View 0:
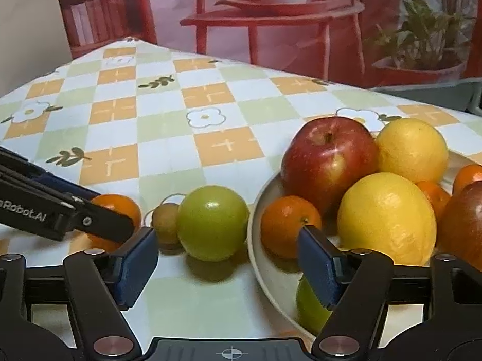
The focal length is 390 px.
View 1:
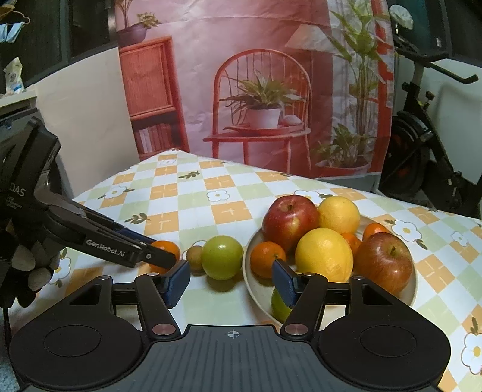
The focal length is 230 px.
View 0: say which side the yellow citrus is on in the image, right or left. right
